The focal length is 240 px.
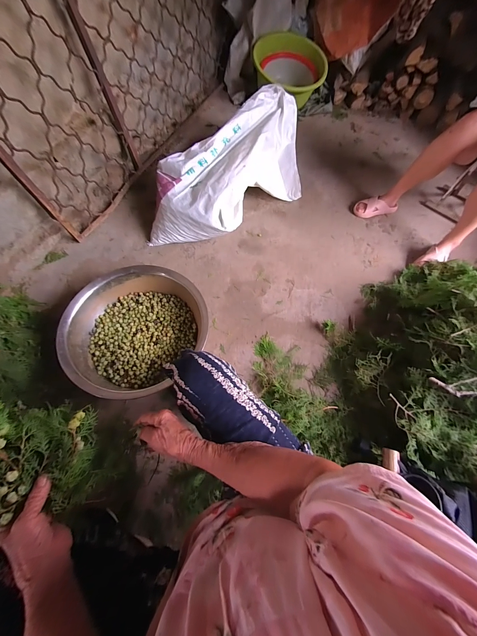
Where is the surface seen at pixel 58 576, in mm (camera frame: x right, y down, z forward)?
(-222, 319, 298)

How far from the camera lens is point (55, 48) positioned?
851mm

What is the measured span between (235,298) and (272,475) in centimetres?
73.2

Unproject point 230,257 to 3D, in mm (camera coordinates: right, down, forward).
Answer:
(-38, -268, 1081)

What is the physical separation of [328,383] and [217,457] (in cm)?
60.5

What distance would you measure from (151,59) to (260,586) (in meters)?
1.816

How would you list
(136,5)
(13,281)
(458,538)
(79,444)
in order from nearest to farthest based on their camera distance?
1. (458,538)
2. (79,444)
3. (13,281)
4. (136,5)

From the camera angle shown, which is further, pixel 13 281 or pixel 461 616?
pixel 13 281

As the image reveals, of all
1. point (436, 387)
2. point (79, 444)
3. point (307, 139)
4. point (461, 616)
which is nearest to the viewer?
point (461, 616)

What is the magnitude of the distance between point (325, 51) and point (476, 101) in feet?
3.276

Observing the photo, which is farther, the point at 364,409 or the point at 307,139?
the point at 307,139

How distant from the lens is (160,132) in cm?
133.6

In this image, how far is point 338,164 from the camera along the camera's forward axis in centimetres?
135.1

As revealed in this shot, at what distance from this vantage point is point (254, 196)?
126.2cm

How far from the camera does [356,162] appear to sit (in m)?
1.353

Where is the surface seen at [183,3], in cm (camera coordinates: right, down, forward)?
(-26.2, -150.8, 116.0)

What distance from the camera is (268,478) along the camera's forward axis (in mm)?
327

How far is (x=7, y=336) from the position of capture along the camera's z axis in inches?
29.27

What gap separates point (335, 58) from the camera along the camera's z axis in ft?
4.674

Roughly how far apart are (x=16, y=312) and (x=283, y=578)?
3.425 ft

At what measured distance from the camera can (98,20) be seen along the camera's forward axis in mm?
900

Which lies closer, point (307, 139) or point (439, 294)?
point (439, 294)

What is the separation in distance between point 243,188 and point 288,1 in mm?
1382
